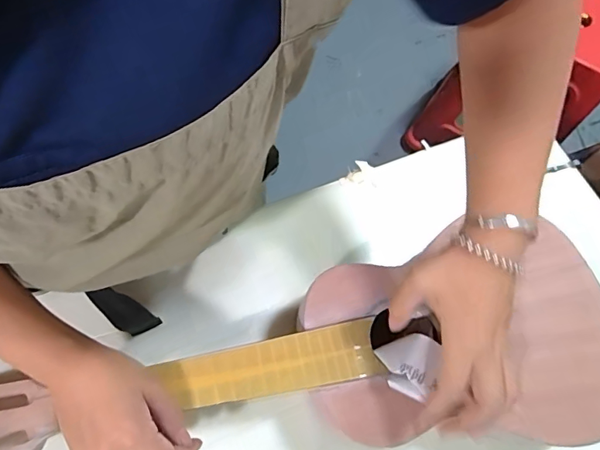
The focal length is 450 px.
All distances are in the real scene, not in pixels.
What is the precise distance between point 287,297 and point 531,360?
8.60 inches

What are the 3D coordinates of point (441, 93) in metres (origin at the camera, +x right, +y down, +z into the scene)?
(0.421, -0.397, 1.416)

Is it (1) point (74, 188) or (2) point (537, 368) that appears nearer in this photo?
(1) point (74, 188)

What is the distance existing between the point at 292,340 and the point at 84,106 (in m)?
0.282

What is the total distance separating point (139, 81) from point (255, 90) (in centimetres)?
4.6

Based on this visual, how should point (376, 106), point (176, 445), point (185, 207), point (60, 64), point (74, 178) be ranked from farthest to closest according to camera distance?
point (376, 106), point (176, 445), point (185, 207), point (74, 178), point (60, 64)

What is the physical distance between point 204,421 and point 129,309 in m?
0.127

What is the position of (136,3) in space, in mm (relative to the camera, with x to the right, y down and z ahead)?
(-51, -69, 134)

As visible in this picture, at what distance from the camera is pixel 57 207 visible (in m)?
0.164

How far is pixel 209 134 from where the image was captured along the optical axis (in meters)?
0.168

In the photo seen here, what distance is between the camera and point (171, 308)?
43.8 centimetres

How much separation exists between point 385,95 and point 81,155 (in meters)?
1.507

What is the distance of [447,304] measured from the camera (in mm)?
328

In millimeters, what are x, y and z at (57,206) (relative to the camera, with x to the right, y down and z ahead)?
(-94, -7, 163)

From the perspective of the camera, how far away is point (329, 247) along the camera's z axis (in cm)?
48.7

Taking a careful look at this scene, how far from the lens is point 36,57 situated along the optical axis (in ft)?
0.415

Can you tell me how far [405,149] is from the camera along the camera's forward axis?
1440 mm

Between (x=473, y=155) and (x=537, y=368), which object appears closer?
(x=473, y=155)

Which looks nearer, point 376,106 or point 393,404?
point 393,404

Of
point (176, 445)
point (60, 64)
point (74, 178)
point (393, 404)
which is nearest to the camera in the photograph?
point (60, 64)

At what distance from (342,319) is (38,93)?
0.311m

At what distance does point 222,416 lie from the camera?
408 millimetres

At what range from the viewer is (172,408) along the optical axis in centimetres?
33.7
